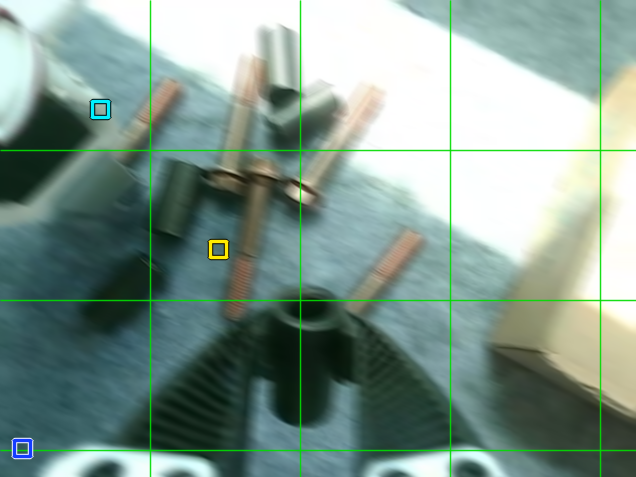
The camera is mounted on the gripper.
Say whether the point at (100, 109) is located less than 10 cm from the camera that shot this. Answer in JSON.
{"value": false}
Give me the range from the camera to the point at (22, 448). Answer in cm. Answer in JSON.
{"value_cm": 18.6}
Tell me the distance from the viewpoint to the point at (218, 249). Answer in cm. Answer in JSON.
{"value_cm": 20.7}
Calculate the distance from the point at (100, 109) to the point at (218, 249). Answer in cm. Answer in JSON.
{"value_cm": 8.6}
